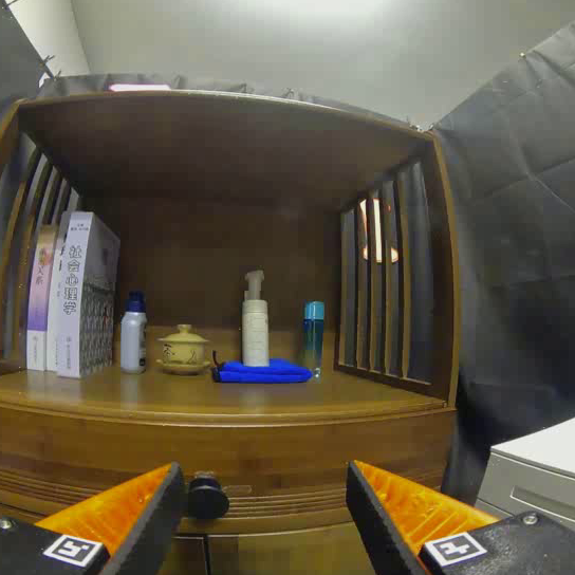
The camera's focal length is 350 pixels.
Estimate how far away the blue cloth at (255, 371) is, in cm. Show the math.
Actual size ≈ 13.4 cm
Opposite edges: (214, 371), (310, 371)
Apparent size = 310 - 214 = 96 px
Depth = focal length * actual size / apparent size = 350 * 13.4 / 96 = 48.9 cm
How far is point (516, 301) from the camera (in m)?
0.851
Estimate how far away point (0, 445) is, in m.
0.239
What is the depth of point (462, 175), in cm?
103.5
